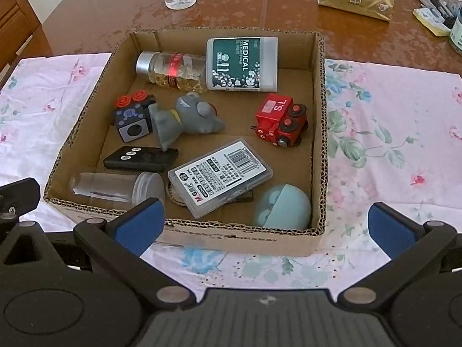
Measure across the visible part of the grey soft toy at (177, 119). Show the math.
Actual size ≈ 6.7 cm
Edge pixels: (154, 128), (214, 107)
Apparent size = √((214 − 154)² + (128 − 107)²) = 64 px
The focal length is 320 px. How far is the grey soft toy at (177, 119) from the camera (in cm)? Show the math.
Distance = focal length × actual size ÷ apparent size = 320 × 6.7 ÷ 64 = 33.5 cm
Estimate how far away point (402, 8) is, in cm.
53.4
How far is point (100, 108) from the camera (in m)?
0.325
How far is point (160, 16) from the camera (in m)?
0.513
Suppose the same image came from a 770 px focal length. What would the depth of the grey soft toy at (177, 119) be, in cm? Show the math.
Distance = focal length × actual size ÷ apparent size = 770 × 6.7 ÷ 64 = 80.6 cm
